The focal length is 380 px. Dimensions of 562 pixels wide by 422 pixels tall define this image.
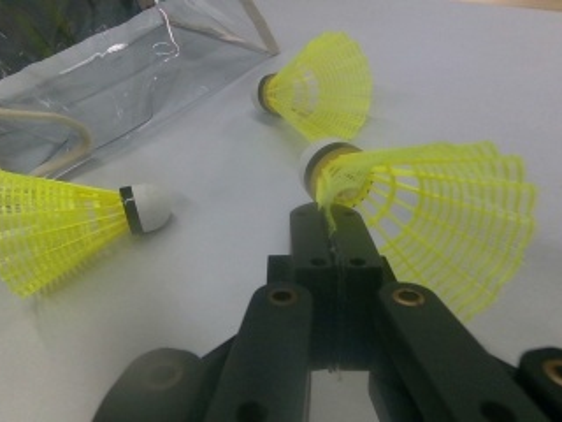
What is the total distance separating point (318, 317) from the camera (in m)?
0.080

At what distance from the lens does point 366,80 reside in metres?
0.236

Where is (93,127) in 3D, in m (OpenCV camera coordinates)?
(-0.154, -0.069, 0.317)

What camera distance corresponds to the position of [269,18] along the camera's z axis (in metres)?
0.404

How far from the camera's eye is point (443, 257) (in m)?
0.149

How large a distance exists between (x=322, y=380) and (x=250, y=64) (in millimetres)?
281

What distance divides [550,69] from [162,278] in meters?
0.273

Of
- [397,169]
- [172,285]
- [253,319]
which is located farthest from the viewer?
[172,285]

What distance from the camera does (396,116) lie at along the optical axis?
0.243 m

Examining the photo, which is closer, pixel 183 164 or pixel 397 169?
pixel 397 169

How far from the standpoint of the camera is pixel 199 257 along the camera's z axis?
197mm

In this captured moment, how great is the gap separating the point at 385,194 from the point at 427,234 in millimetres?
26

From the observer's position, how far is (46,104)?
36.8cm

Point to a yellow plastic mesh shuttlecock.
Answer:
(420, 206)

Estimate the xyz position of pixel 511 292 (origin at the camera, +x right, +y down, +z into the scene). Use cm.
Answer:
(9.0, 3.2, 14.5)

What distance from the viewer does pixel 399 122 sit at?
239 millimetres

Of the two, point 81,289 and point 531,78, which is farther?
point 531,78

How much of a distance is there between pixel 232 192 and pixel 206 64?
18.5 centimetres
